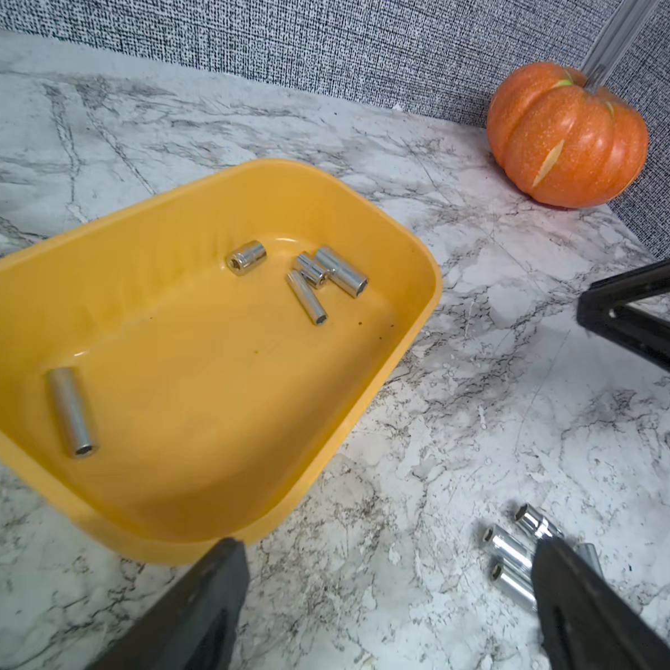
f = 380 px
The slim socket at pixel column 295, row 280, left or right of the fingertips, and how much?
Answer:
Should be 6.4 cm to the left.
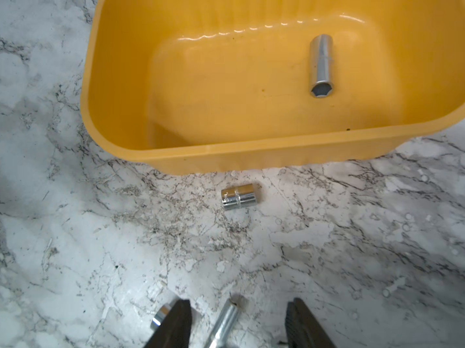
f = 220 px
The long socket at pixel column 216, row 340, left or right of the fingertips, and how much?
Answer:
Should be 1.6 cm to the left.
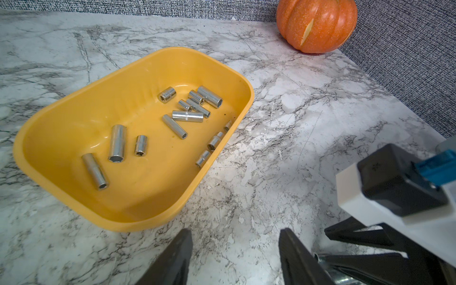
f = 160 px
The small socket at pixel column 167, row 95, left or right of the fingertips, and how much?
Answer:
Should be 10.5 cm to the left.
